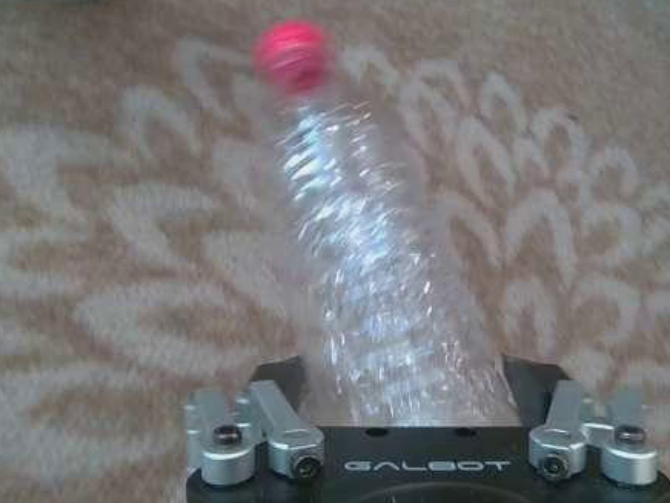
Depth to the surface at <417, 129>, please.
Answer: Approximately 33.0 cm.
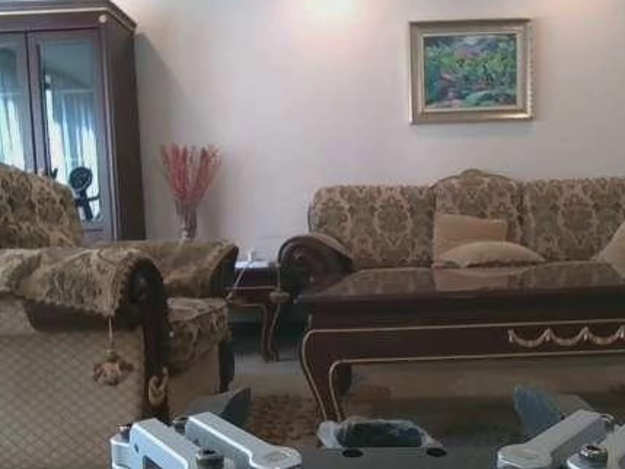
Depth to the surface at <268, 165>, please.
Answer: Approximately 389.5 cm.
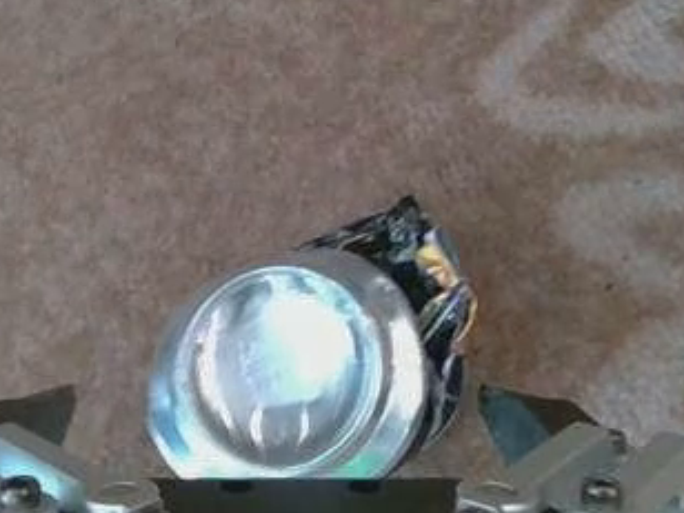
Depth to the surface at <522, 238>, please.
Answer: Approximately 24.1 cm.
